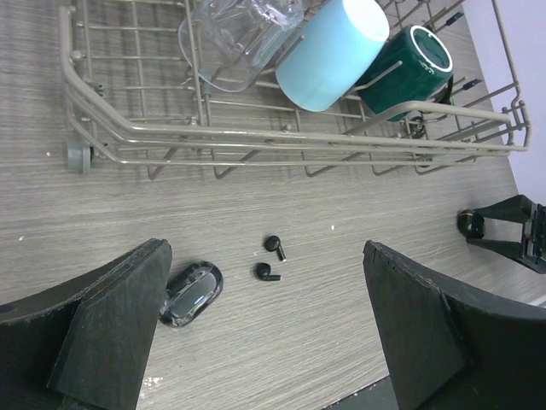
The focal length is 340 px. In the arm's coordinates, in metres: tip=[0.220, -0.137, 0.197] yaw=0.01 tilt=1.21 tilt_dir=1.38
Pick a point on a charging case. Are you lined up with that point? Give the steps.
Charging case: at (191, 293)
Where the gripper would land, going straight down: (170, 276)
Offset right in the picture ≈ 0.014 m
Offset up in the picture ≈ -0.015 m
Picture right, in the arm's axes = (cos(yaw), sin(yaw)) = (cos(0.01), sin(0.01)) = (1.000, 0.010)
Picture up, in the arm's axes = (-sin(yaw), cos(yaw)) = (-0.010, 1.000)
Move = offset right × picture right + offset up × picture up = 0.014 × (1.000, 0.010) + (-0.015) × (-0.010, 1.000) = (0.014, -0.015) m
Target = tip + move = (0.220, -0.137) + (0.014, -0.015) = (0.234, -0.152) m
Length of the move = √(0.014² + (-0.015)²) = 0.021 m
Lined up (within 0.02 m)? 0.021 ≥ 0.02, so no
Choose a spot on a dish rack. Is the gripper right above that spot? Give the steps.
Dish rack: at (281, 147)
Where the gripper would land, going straight down: (170, 276)
Offset right in the picture ≈ 0.038 m
Offset up in the picture ≈ 0.079 m
Picture right, in the arm's axes = (cos(yaw), sin(yaw)) = (cos(0.01), sin(0.01)) = (1.000, 0.010)
Picture up, in the arm's axes = (-sin(yaw), cos(yaw)) = (-0.010, 1.000)
Move = offset right × picture right + offset up × picture up = 0.038 × (1.000, 0.010) + 0.079 × (-0.010, 1.000) = (0.037, 0.079) m
Target = tip + move = (0.220, -0.137) + (0.037, 0.079) = (0.257, -0.058) m
Length of the move = √(0.037² + 0.079²) = 0.087 m
Lined up (within 0.02 m)? 0.087 ≥ 0.02, so no
